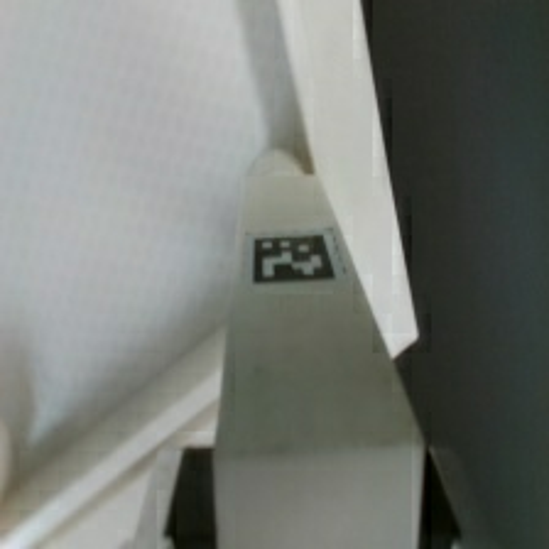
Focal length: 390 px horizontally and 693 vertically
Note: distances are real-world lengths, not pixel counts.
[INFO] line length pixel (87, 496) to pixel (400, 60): 0.179 m.
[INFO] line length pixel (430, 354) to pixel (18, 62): 0.208 m.
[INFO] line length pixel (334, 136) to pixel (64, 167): 0.118 m.
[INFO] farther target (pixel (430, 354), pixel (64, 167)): Pixel (430, 354).
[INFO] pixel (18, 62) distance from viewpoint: 0.163 m.
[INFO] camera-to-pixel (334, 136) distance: 0.151 m.
